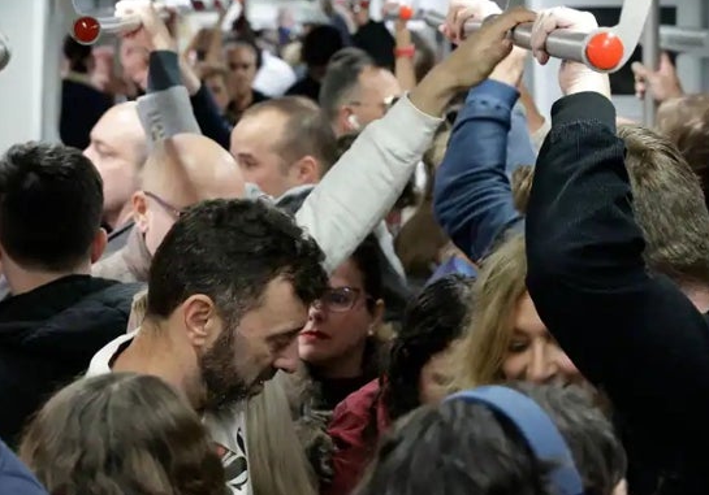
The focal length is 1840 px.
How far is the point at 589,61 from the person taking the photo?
8.19 ft

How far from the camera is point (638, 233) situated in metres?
2.37

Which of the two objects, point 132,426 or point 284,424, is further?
point 284,424

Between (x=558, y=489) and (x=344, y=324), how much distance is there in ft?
7.29

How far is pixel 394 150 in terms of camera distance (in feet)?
11.6

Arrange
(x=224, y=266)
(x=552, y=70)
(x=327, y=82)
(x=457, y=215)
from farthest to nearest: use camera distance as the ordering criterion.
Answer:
(x=552, y=70), (x=327, y=82), (x=457, y=215), (x=224, y=266)

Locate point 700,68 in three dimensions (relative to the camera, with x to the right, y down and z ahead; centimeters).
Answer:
(190, -99, 1019)

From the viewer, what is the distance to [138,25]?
4.25 m

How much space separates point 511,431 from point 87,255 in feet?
6.85

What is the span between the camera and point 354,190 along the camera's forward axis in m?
3.57

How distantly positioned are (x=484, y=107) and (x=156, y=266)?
878mm

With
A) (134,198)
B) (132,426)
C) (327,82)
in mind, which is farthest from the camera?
(327,82)

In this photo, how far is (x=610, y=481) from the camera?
1.90m

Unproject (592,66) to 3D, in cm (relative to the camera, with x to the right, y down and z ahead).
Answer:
(32, -25, 252)

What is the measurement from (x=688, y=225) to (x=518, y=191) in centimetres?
54

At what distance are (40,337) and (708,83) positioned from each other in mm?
7339

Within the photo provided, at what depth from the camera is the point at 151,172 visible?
13.6 ft

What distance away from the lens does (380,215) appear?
3630 millimetres

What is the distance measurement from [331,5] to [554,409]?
18544 mm

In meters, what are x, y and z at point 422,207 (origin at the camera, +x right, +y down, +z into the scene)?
(0.19, -0.11, 5.10)

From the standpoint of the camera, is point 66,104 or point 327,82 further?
point 66,104

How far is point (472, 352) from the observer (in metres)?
2.76
